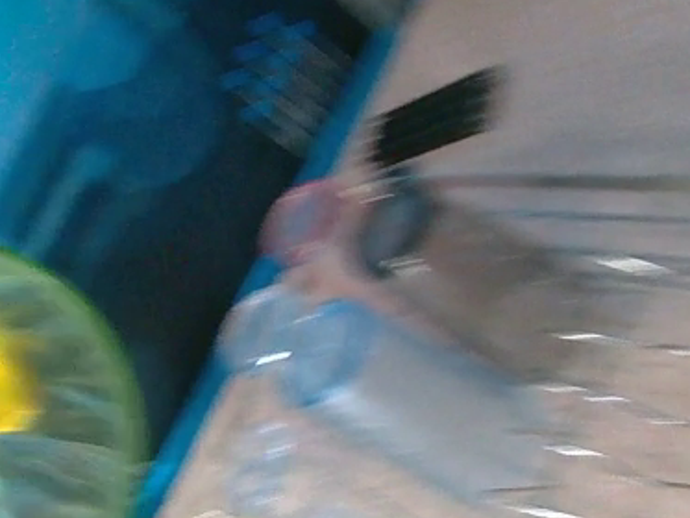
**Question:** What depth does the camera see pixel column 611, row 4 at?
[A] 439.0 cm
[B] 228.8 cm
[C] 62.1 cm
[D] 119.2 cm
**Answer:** C

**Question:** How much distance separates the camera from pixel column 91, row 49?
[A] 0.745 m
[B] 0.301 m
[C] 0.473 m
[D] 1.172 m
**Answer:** A

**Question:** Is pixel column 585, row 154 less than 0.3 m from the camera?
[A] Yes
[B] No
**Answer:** B

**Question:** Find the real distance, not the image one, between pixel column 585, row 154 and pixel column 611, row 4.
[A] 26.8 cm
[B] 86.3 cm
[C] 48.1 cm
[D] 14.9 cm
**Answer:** D

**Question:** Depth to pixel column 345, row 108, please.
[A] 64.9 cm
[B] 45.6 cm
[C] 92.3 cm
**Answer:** C

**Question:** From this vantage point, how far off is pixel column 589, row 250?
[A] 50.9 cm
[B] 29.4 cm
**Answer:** A

